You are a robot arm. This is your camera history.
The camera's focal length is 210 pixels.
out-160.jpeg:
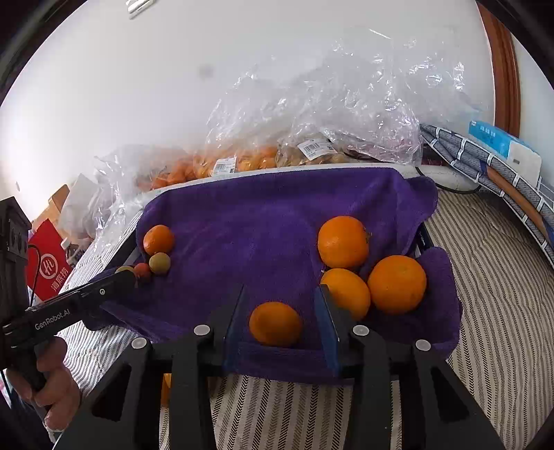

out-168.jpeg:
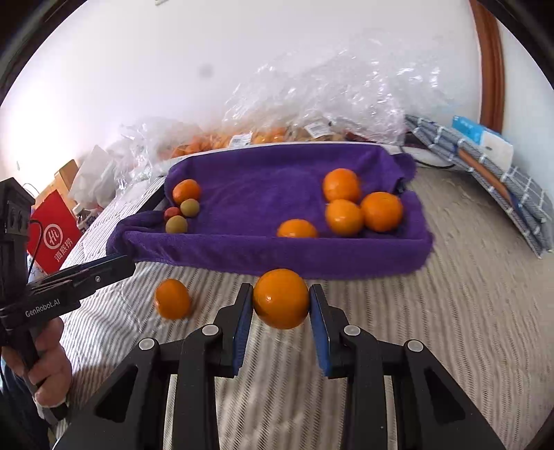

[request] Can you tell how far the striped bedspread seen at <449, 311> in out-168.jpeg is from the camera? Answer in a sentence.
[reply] That's 124 mm.
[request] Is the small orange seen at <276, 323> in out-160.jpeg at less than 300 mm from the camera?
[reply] yes
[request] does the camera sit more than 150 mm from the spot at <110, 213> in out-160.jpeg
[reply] yes
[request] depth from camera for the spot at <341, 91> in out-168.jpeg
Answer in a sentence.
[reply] The spot at <341, 91> in out-168.jpeg sits about 331 mm away.
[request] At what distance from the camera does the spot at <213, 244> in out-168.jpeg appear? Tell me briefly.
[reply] 175 mm, roughly.
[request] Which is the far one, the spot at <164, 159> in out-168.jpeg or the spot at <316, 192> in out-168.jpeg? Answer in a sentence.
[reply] The spot at <164, 159> in out-168.jpeg is the more distant one.
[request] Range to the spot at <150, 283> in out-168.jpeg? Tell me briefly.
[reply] Close to 194 mm.
